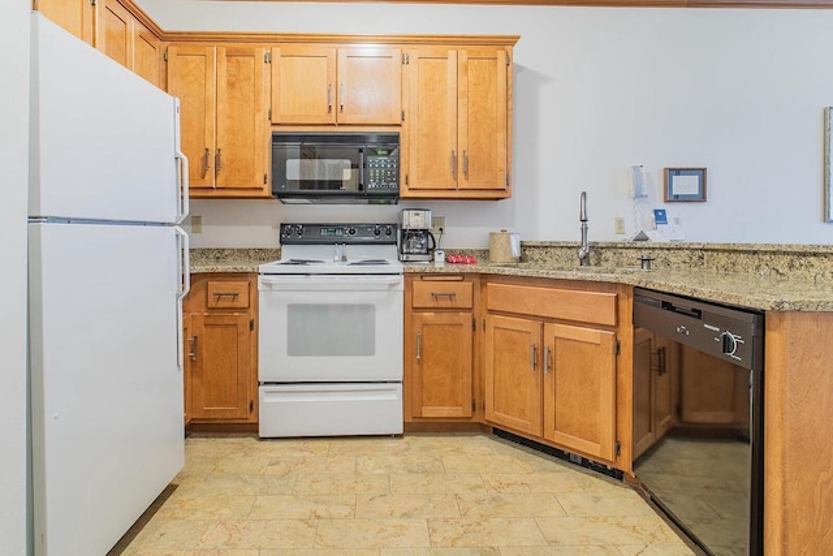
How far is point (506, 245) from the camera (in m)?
3.189
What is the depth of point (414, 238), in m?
3.188
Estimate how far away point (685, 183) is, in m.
3.330
